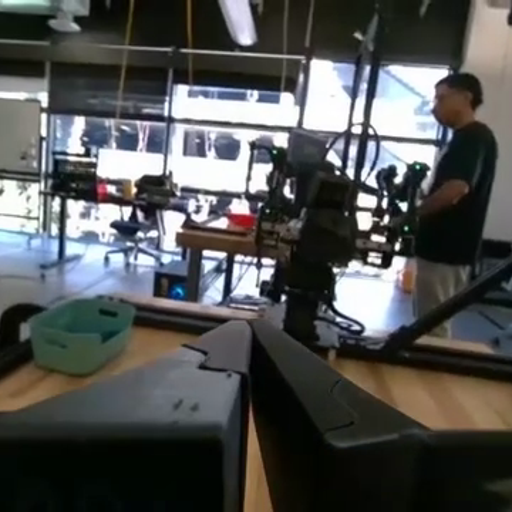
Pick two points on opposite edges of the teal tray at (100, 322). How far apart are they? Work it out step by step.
True span ~ 14.1 cm
Edge pixels: (32, 337), (130, 337)
Apparent span = 130 - 32 = 98 px
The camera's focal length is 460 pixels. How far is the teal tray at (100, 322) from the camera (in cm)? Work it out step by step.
Distance = focal length * true span / apparent span = 460 * 14.1 / 98 = 66.2 cm
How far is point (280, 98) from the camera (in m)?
4.742
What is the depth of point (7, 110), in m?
4.503
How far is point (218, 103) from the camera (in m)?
4.803
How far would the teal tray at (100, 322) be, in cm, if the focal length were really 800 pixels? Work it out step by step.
Distance = focal length * true span / apparent span = 800 * 14.1 / 98 = 115.1 cm
